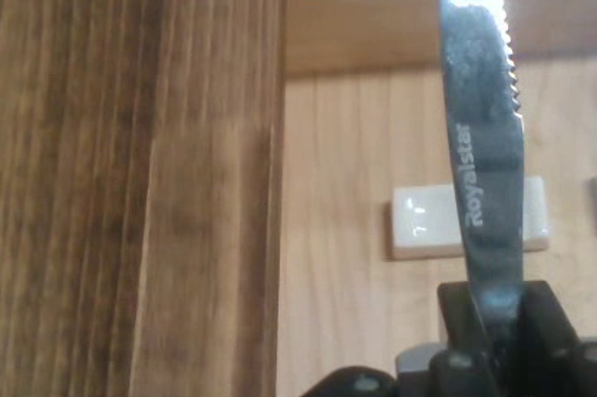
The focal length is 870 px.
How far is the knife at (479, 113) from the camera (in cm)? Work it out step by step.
Actual size ≈ 1.4 cm
Opposite edges: (447, 117), (518, 109)
Size in pixels = √((518 − 447)² + (117 − 109)²) = 71 px
Distance from the camera = focal length × actual size ÷ size in pixels = 870 × 1.4 ÷ 71 = 17.2 cm
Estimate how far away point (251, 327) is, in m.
0.31
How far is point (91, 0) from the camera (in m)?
0.37
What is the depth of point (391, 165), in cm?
44.0
